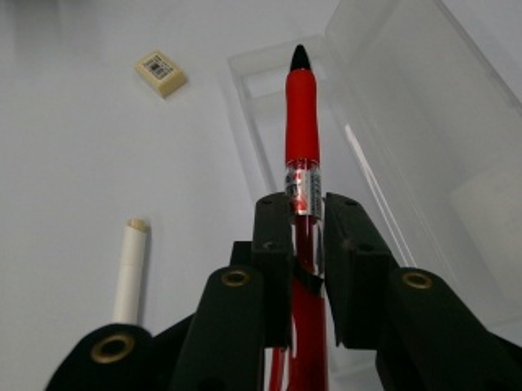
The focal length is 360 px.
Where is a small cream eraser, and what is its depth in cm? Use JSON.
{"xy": [157, 69], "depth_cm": 25.6}
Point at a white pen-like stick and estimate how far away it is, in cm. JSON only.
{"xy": [124, 313], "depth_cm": 19.2}
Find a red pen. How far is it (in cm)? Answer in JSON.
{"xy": [307, 375], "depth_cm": 7.8}
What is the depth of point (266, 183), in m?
0.22
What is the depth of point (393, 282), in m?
0.07
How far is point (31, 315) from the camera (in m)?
0.20
